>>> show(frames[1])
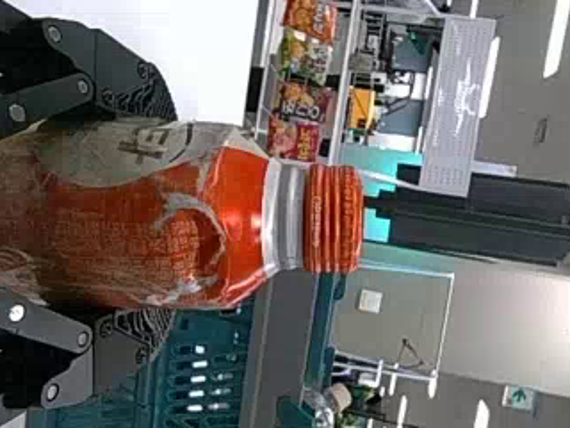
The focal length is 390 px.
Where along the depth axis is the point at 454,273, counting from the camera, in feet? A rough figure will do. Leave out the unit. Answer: 7
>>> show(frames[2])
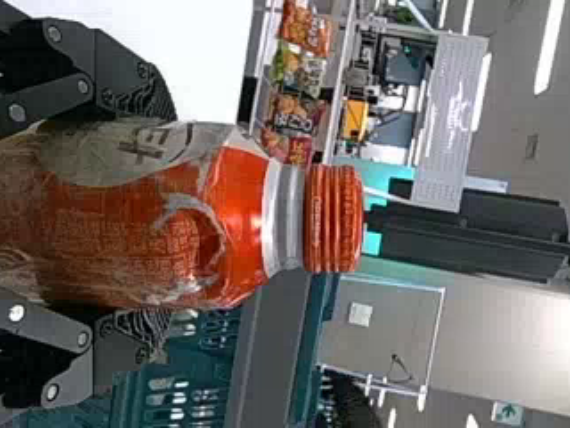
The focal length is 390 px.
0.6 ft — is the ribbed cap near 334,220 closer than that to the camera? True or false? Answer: true
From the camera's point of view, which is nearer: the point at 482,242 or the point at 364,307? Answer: point at 482,242
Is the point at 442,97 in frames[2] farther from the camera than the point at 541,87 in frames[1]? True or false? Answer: false
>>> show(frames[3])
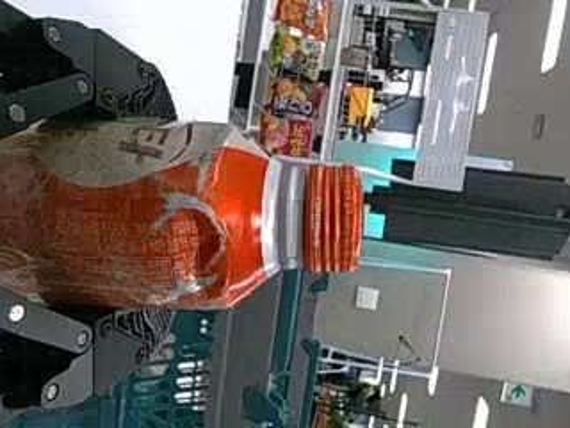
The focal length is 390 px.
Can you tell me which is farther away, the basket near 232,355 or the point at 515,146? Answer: point at 515,146
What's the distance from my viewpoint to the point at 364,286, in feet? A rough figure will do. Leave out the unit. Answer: 7
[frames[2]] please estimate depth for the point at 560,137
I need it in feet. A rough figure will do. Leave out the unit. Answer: 11
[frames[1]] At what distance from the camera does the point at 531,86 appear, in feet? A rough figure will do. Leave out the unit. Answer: 14
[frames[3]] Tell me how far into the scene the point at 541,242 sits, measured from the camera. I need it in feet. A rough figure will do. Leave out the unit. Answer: 5
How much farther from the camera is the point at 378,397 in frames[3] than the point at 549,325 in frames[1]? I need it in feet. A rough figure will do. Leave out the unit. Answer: 17
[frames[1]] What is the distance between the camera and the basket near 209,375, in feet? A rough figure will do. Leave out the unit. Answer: 1
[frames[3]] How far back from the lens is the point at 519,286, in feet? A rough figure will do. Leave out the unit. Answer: 7
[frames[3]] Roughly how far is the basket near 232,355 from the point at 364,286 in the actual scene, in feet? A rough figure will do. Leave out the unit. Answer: 7
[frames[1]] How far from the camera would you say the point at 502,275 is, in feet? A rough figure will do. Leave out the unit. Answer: 7
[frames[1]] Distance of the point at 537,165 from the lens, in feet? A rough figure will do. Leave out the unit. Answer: 12
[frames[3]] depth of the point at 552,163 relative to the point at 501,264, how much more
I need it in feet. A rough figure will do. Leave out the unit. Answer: 4
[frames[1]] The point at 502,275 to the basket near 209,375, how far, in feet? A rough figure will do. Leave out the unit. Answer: 7
